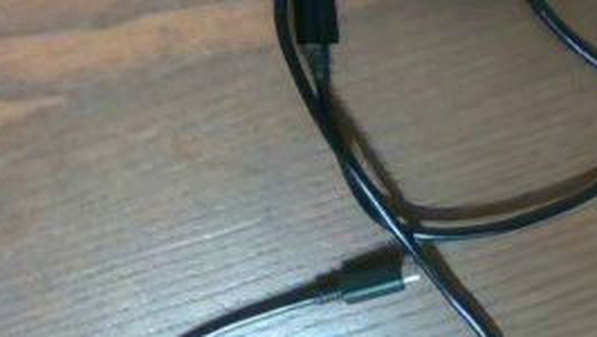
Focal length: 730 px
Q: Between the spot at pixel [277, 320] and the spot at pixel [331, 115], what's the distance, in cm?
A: approx. 7.4 cm
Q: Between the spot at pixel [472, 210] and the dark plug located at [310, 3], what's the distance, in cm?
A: approx. 9.0 cm
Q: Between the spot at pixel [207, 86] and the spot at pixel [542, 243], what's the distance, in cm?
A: approx. 12.9 cm
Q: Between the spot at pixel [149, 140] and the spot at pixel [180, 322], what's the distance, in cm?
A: approx. 6.3 cm
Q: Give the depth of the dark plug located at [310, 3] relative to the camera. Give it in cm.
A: approx. 24.8 cm
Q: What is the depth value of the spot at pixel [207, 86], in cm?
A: approx. 25.7 cm
